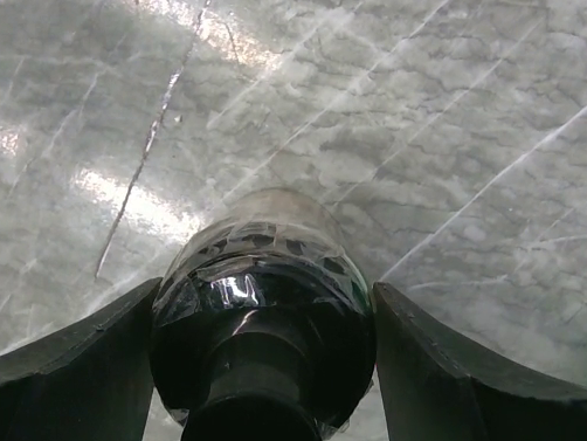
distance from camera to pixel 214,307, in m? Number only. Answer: 0.101
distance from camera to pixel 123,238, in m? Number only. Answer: 0.216
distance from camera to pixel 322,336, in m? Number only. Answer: 0.103
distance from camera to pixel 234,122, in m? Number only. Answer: 0.206
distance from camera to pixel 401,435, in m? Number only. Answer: 0.104
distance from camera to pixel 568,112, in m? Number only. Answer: 0.204
